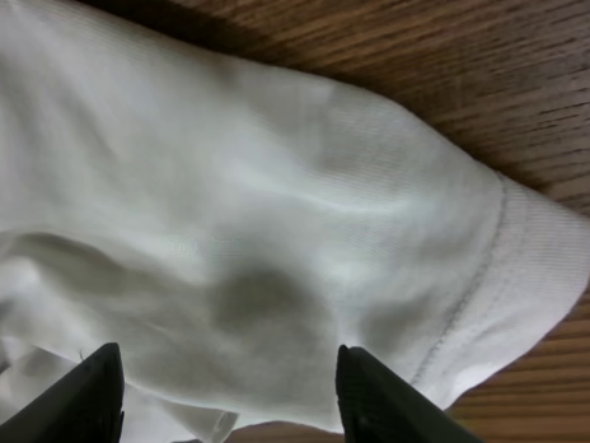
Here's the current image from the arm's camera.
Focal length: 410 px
What two moves in the plane normal to the approach direction would put the TCP in line with the T-shirt at x=216, y=203?
Left by 0.2 inches, up by 1.3 inches

Need depth of the T-shirt at x=216, y=203 from the camera.
Approx. 3.9 inches

